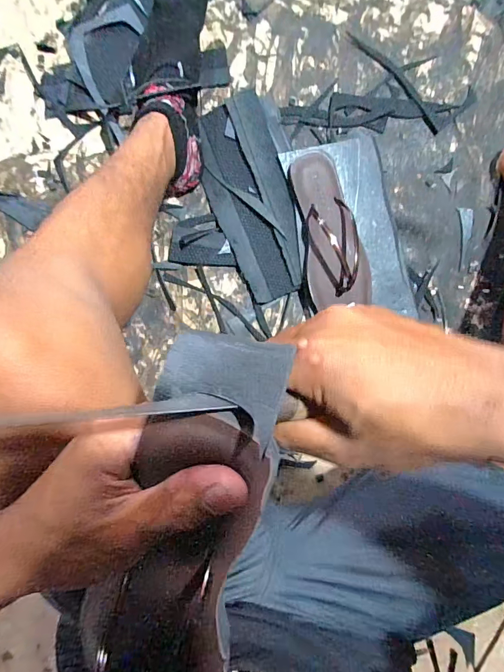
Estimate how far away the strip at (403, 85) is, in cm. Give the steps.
Opposite edges: (348, 30), (438, 131)
Actual size ≈ 19.6 cm
Size in the image = √((438 - 348)² + (131 - 30)²) = 135 px
Focal length ≈ 380 px
Depth = focal length × actual size / size in the image = 380 × 19.6 / 135 = 55.2 cm
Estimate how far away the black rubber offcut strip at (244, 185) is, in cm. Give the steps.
Opposite edges: (218, 106), (279, 298)
Actual size ≈ 28.2 cm
Size in the image = √((279 - 218)² + (298 - 106)²) = 201 px
Depth = focal length × actual size / size in the image = 380 × 28.2 / 201 = 53.3 cm
